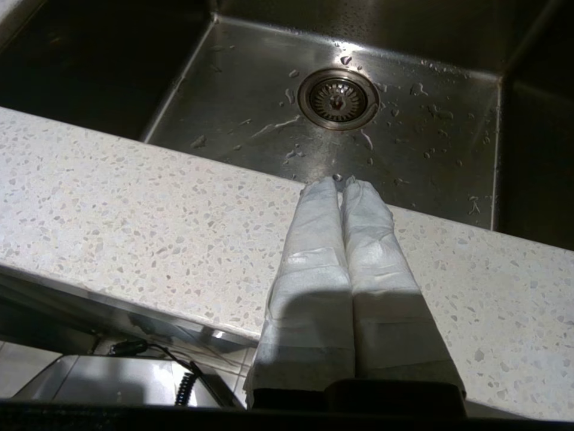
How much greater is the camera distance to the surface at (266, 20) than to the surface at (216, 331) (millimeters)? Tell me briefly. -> Roughly 406 mm farther from the camera.
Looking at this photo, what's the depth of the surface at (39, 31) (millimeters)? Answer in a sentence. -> The camera is 347 mm from the surface at (39, 31).
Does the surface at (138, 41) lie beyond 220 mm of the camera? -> yes
